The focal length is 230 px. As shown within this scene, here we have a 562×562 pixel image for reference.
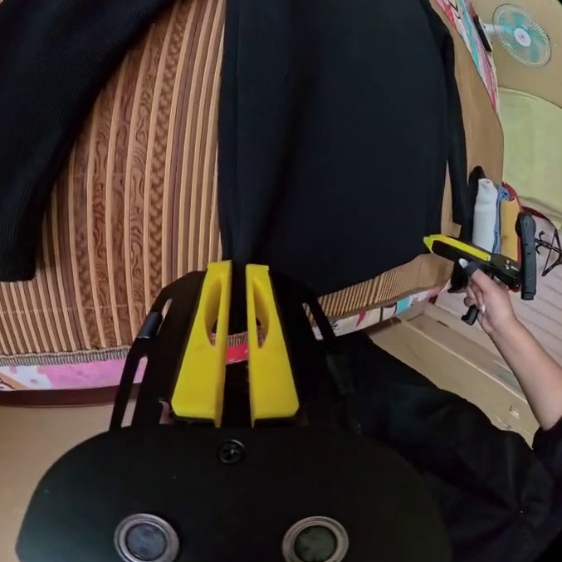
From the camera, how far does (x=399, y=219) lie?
1.319ft

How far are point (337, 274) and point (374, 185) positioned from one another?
15.3 cm

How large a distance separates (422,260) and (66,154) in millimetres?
697

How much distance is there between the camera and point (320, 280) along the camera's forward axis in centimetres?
34.1

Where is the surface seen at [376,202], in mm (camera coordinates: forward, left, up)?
(352, -157, 124)

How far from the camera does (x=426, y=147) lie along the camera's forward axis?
1.267 ft

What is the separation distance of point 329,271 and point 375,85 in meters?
0.305

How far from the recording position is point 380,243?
1.285 feet

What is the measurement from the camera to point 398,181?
1.204 feet

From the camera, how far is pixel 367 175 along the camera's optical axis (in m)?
0.329

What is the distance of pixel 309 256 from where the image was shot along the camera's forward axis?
316mm

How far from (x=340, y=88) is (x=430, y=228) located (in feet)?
1.239

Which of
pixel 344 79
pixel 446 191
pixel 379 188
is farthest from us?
pixel 446 191

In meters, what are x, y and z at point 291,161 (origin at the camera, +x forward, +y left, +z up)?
(0.251, -0.016, 0.138)

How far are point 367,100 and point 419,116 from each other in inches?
6.70

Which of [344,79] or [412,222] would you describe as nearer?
[344,79]

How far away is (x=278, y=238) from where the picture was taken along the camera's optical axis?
0.924ft

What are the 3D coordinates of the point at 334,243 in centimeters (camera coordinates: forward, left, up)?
(33.2, -7.7, 5.3)

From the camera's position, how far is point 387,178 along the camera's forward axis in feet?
1.154

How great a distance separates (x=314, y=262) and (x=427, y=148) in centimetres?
36.3

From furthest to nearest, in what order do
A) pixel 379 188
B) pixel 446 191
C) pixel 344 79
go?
pixel 446 191 > pixel 379 188 > pixel 344 79

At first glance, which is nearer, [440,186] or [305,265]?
[305,265]

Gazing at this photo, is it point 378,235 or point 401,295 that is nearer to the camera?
point 378,235
